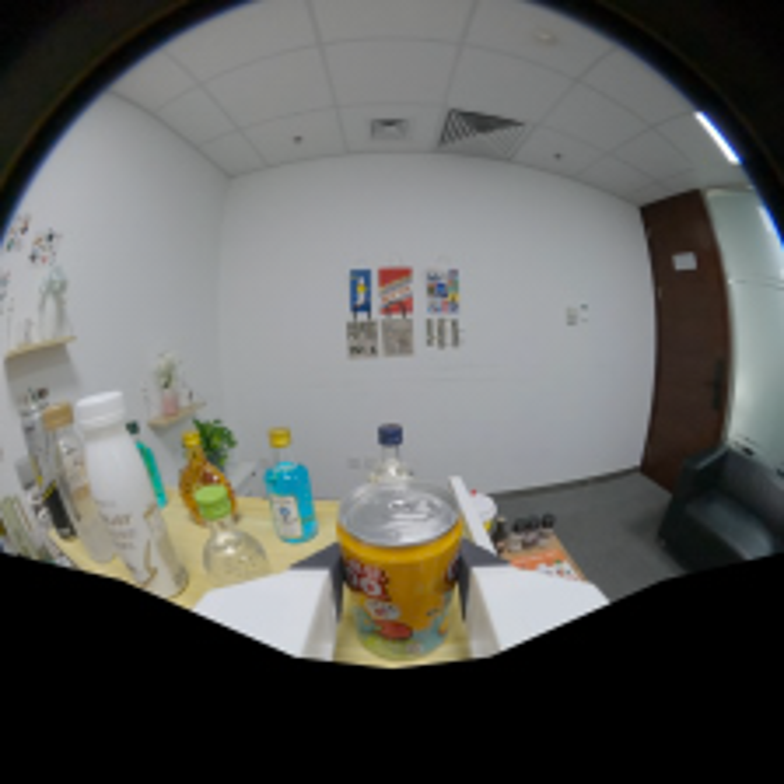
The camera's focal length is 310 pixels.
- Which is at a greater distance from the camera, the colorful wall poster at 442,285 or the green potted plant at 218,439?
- The colorful wall poster.
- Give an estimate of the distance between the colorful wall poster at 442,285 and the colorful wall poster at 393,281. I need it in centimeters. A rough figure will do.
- Approximately 31 cm.
